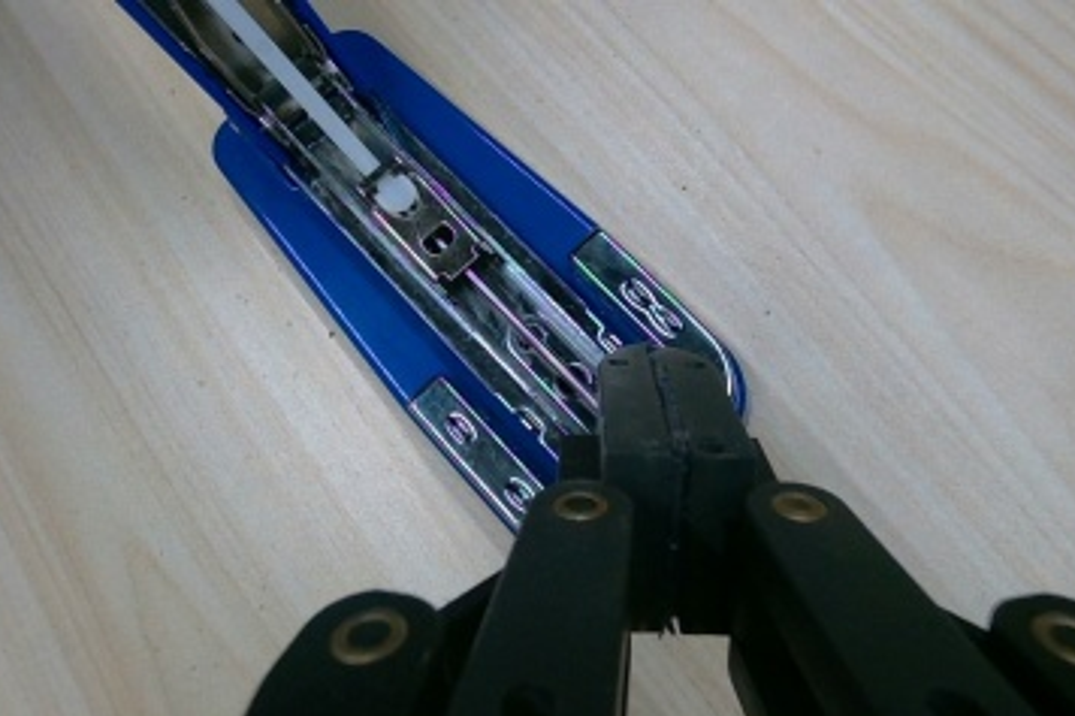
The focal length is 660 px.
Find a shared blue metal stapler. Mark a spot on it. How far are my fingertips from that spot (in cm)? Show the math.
Where the fingertips would meet: pixel (645, 400), depth ~ 11.2 cm
Shared blue metal stapler: pixel (481, 294), depth ~ 13.6 cm
Ahead = object depth - fingertip depth = 13.6 - 11.2 = 2.4 cm
Right of the fingertips ~ -3.2 cm
Down from the fingertips ~ -2.1 cm
Distance = sqrt(ahead**2 + right**2 + down**2) = sqrt(2.4**2 + (-3.2)**2 + (-2.1)**2) = 4.5 cm
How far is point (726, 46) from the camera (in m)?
0.161
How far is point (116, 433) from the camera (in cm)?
14.9
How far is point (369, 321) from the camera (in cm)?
13.8
